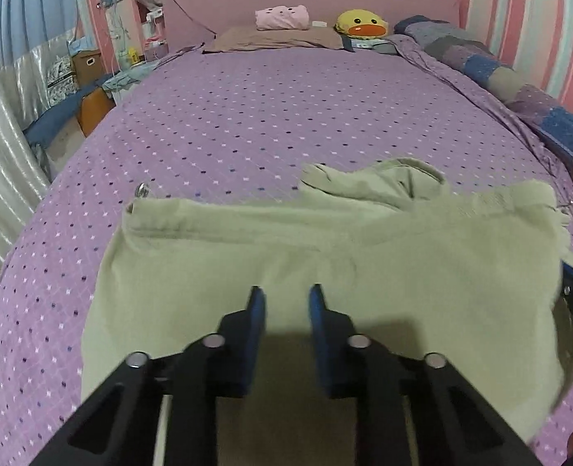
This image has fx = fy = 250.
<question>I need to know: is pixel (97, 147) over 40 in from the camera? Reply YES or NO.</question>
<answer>NO</answer>
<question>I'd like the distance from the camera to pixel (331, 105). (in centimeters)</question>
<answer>54.9</answer>
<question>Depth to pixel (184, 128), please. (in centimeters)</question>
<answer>50.7</answer>
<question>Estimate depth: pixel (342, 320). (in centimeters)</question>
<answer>9.1</answer>
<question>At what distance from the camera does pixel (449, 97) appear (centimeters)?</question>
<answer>66.0</answer>
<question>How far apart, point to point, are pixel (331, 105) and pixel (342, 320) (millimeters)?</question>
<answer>574</answer>
